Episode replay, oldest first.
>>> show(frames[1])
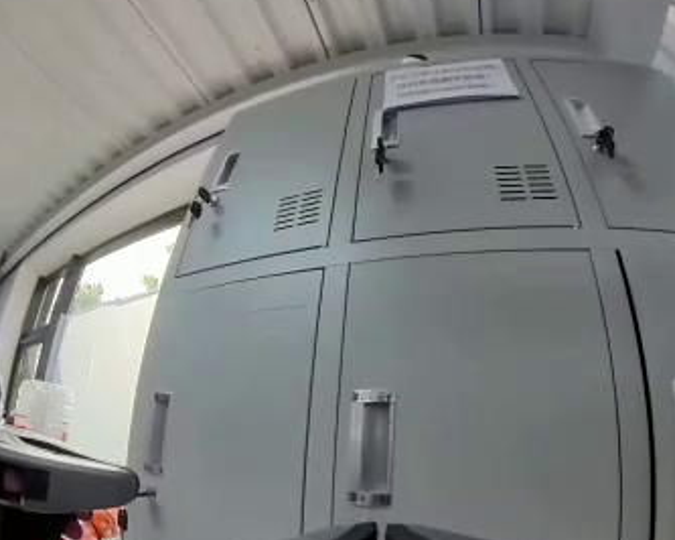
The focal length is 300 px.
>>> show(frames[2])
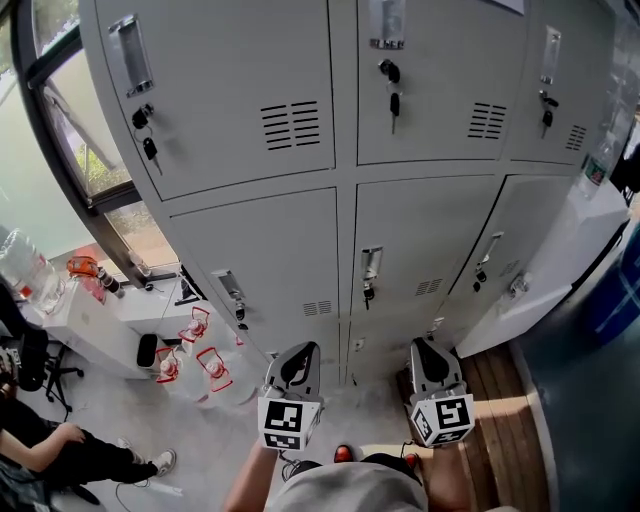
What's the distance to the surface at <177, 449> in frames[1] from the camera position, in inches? Approx. 12 in.
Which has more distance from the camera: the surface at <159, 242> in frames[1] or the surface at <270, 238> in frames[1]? The surface at <159, 242> in frames[1].
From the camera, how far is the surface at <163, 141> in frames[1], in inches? Approx. 68 in.
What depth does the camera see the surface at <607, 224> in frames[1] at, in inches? Approx. 11 in.
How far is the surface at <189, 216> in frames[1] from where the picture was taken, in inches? Approx. 21 in.
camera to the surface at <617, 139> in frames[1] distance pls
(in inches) Approx. 13 in.
